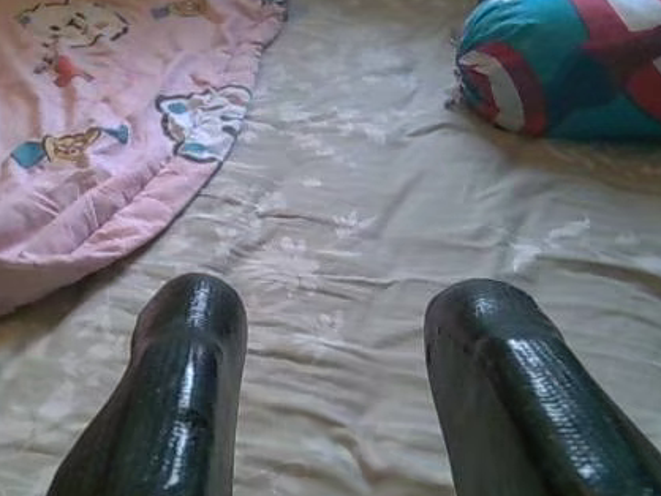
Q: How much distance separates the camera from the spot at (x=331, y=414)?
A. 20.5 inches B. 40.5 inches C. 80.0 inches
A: A.
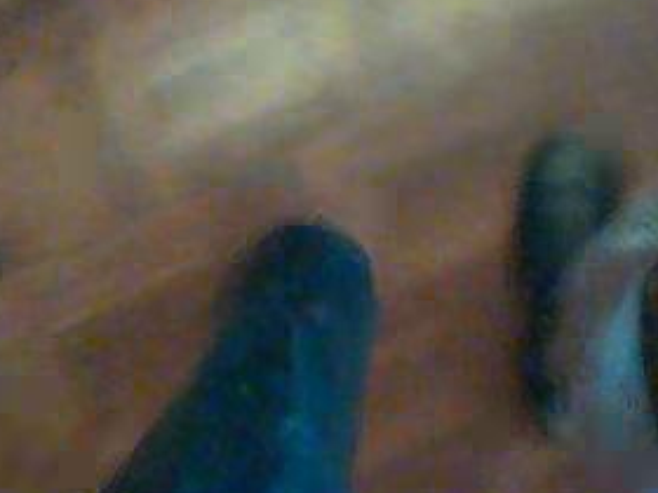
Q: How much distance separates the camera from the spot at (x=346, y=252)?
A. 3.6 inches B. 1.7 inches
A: A.
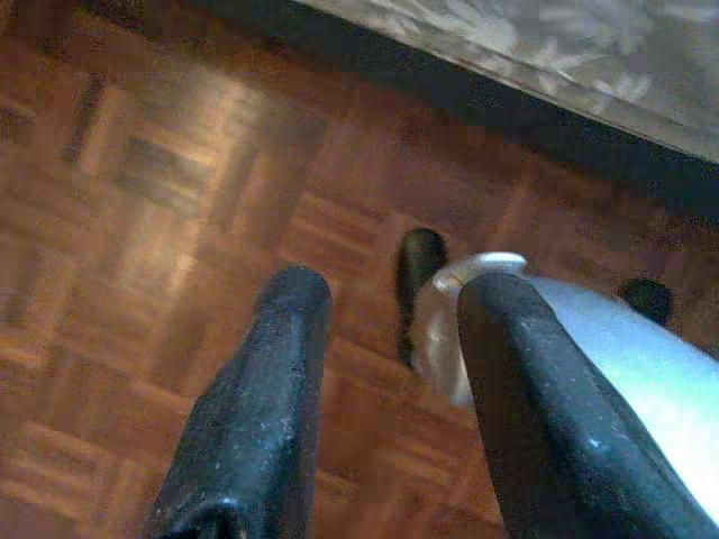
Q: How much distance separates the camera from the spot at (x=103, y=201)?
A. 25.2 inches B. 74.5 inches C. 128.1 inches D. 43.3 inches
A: A.
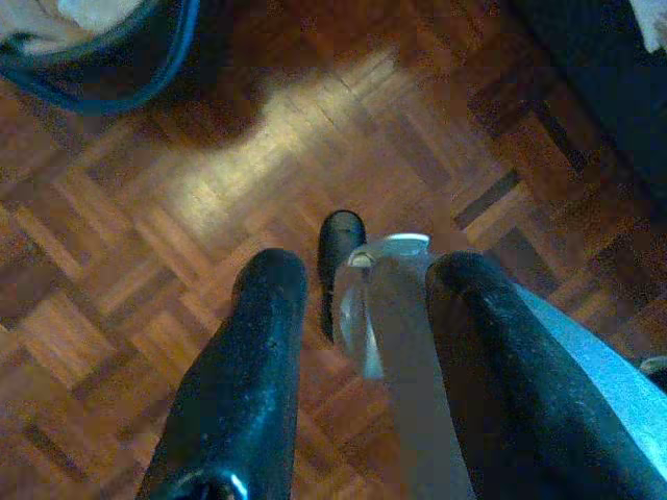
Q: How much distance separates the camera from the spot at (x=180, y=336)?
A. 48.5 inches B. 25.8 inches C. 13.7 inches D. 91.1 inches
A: B.
